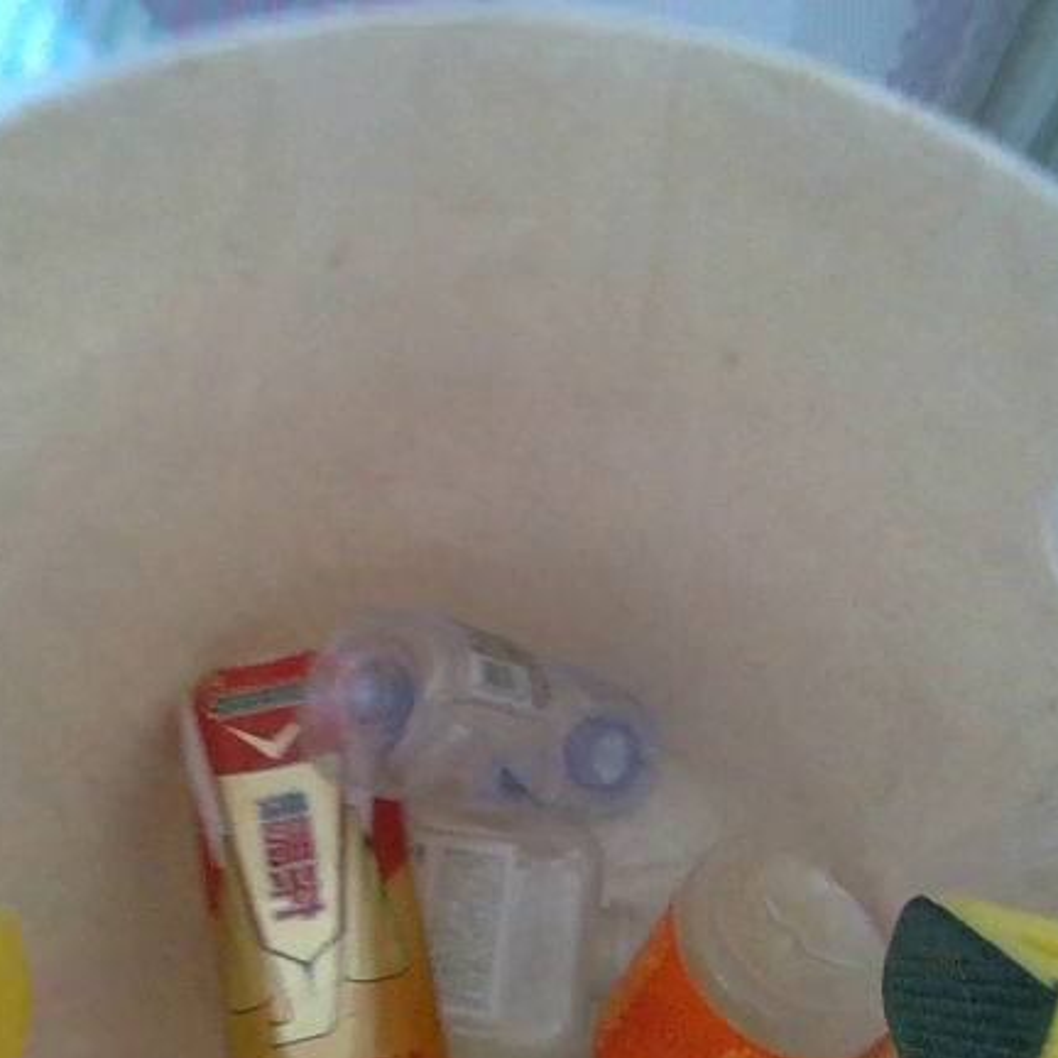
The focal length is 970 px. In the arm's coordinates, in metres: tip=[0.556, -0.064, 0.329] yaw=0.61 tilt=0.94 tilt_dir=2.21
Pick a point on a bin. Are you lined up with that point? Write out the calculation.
Bin: pixel (652, 353)
Spot straight below the gripper: (493, 1055)
Error right in the picture ≈ 0.046 m
Error up in the picture ≈ 0.144 m
Picture right, in the arm's axes = (cos(yaw), sin(yaw)) = (cos(0.61), sin(0.61)) = (0.820, 0.573)
Picture up, in the arm's axes = (-sin(yaw), cos(yaw)) = (-0.573, 0.820)
Move = error right × picture right + error up × picture up = 0.046 × (0.820, 0.573) + 0.144 × (-0.573, 0.820) = (-0.045, 0.144) m
Target = tip + move = (0.556, -0.064) + (-0.045, 0.144) = (0.511, 0.080) m
Length of the move = √((-0.045)² + 0.144²) = 0.151 m
Lined up (within 0.02 m)? 0.151 ≥ 0.02, so no
